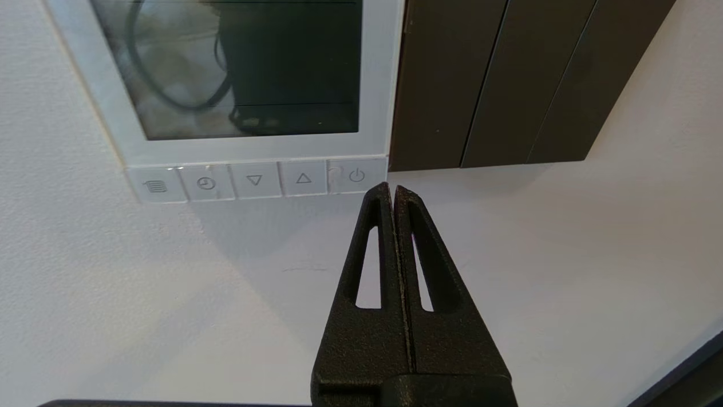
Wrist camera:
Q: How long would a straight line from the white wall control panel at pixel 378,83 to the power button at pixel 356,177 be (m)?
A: 0.034 metres.
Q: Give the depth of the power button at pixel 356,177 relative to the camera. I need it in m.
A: 0.125 metres.
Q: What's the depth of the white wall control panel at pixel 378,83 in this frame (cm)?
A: 10.2 centimetres.
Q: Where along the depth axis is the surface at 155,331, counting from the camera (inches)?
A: 7.7 inches.
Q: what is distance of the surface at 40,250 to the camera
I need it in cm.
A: 14.9 centimetres.
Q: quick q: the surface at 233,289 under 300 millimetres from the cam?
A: Yes.
